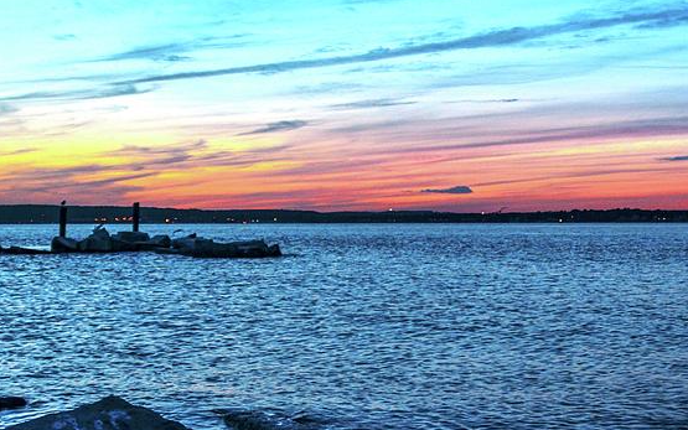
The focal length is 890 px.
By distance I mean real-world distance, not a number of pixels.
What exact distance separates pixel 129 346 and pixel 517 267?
153ft

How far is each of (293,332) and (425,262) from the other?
164 feet

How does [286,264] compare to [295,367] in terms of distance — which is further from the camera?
[286,264]

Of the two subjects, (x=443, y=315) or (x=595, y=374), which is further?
(x=443, y=315)

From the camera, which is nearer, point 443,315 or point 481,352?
point 481,352

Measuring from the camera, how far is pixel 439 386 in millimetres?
16319

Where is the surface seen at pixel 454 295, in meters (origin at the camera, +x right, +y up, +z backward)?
(4.76, -3.50, -38.52)

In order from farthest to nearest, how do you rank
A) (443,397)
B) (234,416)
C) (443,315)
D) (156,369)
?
(443,315) → (156,369) → (443,397) → (234,416)

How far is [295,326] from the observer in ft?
87.3

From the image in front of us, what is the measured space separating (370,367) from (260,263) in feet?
170

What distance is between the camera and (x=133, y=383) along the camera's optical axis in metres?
16.5

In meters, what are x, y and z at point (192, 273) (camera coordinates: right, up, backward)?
(-9.58, -3.70, -55.91)

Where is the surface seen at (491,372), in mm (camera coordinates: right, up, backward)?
(2971, -3181, -17938)

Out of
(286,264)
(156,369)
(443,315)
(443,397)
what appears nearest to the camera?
(443,397)

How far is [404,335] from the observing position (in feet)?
80.5

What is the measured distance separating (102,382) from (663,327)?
17.0 m

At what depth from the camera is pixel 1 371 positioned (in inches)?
702

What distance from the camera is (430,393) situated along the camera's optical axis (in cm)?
1558

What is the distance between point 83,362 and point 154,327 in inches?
278

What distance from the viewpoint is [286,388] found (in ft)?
52.8

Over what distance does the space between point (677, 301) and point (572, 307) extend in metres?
5.34

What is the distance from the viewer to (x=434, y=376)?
1746 cm

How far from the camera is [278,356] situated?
66.7 ft
